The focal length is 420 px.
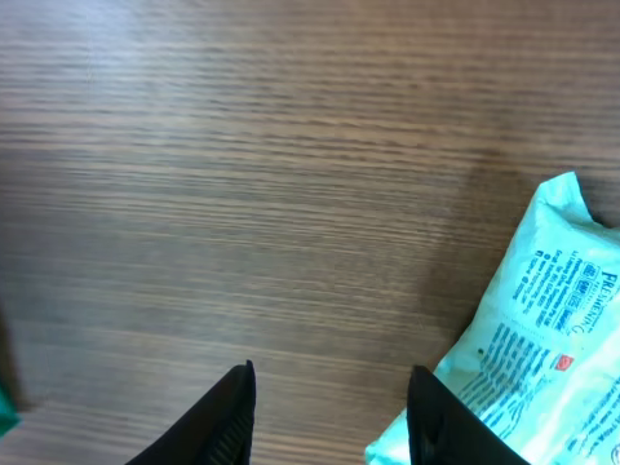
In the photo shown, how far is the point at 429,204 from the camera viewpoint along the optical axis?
14.7 centimetres

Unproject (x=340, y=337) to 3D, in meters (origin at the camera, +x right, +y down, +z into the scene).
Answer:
(0.013, 0.043, 0.171)

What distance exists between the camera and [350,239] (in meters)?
0.16

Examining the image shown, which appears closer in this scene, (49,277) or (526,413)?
(526,413)

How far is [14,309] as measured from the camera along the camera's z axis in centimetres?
19.9

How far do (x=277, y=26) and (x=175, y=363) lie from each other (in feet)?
0.48

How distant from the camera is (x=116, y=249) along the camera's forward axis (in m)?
0.18

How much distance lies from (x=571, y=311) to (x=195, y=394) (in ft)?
0.52

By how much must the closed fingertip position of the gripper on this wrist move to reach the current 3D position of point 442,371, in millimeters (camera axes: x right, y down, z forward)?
(41, 13, 47)

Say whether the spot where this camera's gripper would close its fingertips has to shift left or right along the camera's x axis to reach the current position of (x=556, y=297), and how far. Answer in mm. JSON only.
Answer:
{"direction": "right", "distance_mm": 66}

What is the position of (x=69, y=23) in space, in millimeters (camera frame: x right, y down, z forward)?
(-85, -74, 151)

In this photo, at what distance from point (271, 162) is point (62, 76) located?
0.275 feet

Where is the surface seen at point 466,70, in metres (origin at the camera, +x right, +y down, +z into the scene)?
(0.050, -0.052, 0.131)

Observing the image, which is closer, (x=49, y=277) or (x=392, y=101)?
(x=392, y=101)

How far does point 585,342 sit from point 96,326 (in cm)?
19.2

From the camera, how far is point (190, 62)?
0.482 ft

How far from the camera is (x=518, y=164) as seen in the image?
0.449 feet

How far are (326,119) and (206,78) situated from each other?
45 mm

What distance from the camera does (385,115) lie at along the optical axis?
0.14 meters

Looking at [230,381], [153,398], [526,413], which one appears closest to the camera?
[230,381]

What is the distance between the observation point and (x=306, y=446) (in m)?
0.19

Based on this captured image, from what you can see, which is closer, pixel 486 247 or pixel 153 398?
pixel 486 247

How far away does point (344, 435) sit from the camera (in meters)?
0.19

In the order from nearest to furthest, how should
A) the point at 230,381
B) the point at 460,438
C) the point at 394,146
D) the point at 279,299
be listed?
the point at 460,438 → the point at 230,381 → the point at 394,146 → the point at 279,299

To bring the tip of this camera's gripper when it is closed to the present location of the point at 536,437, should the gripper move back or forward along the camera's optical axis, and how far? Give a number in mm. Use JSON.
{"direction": "forward", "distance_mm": 26}

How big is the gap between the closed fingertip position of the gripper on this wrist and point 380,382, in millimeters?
89

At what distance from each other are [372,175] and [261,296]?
2.64 inches
